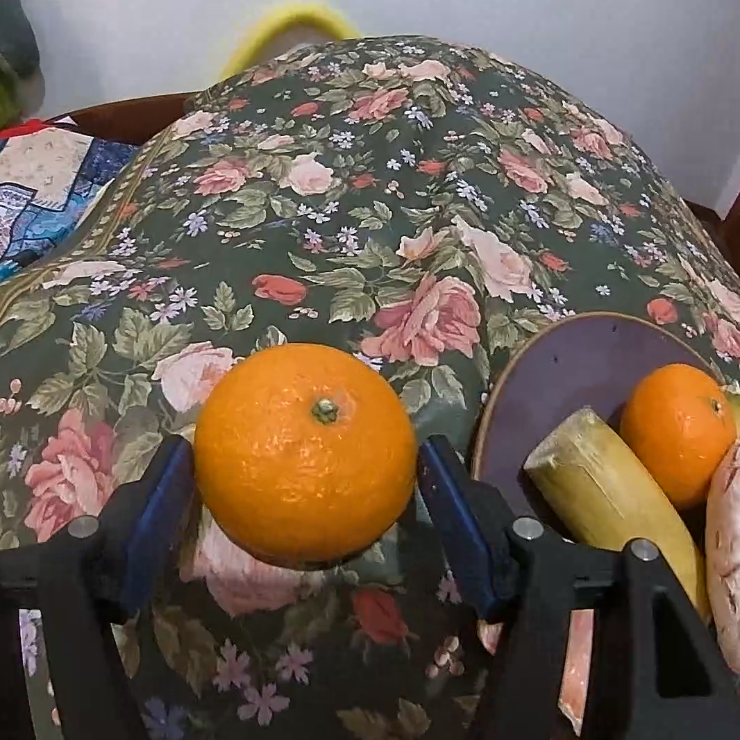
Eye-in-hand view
sensor-to-loose orange distance: 10.0 centimetres
the loose orange width, estimated: 6.2 centimetres
